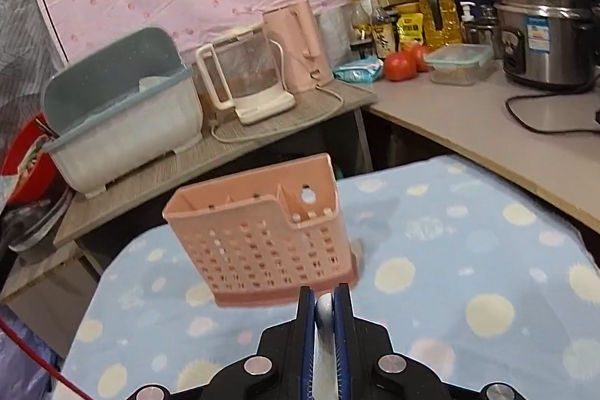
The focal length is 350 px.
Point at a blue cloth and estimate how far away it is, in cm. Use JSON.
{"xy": [483, 286], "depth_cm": 35.0}
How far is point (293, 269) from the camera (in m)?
0.383
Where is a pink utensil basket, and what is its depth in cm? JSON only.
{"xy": [262, 232], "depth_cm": 35.2}
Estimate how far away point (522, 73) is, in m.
0.653
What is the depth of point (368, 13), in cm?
103.8
